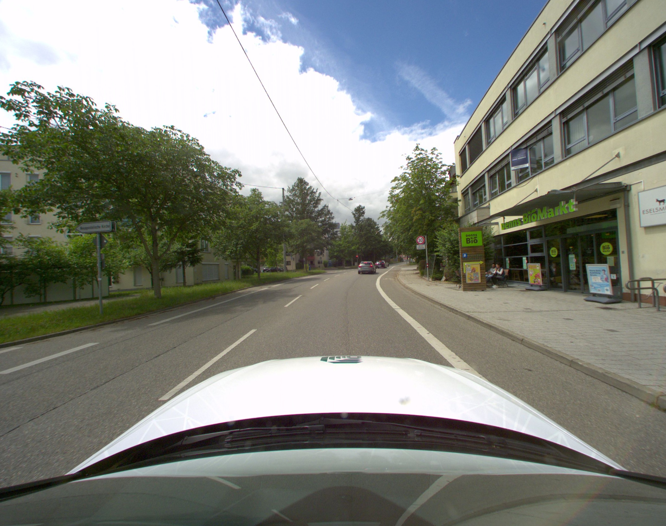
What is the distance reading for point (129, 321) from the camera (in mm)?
7905

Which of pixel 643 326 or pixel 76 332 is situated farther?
pixel 76 332

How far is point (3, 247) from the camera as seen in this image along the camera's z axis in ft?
47.3

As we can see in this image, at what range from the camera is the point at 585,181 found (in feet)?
23.9

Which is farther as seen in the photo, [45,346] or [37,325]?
[37,325]

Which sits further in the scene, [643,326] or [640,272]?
[640,272]

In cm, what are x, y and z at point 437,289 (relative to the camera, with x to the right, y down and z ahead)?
(515, 142, 1282)

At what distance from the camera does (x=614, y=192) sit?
301 inches

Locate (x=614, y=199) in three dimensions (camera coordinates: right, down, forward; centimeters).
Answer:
(855, -188, 770)

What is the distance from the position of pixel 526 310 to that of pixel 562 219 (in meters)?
5.40

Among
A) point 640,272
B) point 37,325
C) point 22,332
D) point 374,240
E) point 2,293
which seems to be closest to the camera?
point 22,332

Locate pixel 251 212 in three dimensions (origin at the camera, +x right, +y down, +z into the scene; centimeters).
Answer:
(-716, -403, 2079)

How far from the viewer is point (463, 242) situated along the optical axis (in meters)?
11.7

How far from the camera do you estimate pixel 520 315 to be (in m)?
6.50

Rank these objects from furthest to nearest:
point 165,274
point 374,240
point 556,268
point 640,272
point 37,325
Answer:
point 374,240, point 165,274, point 556,268, point 640,272, point 37,325

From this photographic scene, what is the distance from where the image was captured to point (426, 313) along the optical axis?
23.9 feet

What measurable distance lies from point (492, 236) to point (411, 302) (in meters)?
8.03

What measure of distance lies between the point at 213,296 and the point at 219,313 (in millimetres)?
5949

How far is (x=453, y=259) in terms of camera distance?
49.3 ft

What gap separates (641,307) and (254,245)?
863 inches

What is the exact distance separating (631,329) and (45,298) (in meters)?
25.5

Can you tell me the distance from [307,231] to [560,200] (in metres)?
29.9

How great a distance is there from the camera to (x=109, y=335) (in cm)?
623
